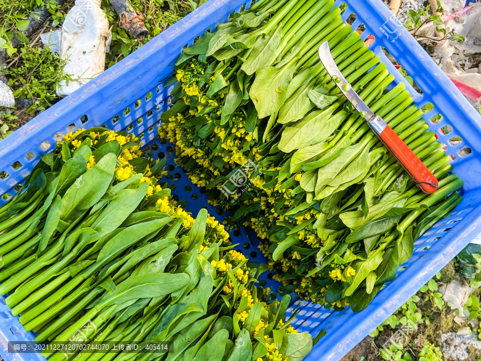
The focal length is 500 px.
Is the rock located at (455, 294) small enough across to fit a 3 inches opening? Reply YES or NO.
YES

Which is greater in size, the green leaf located at (144, 287) or the knife located at (380, 128)?
the knife

How far does the camera sit from the rock located at (455, 294)?
about 32.1 inches

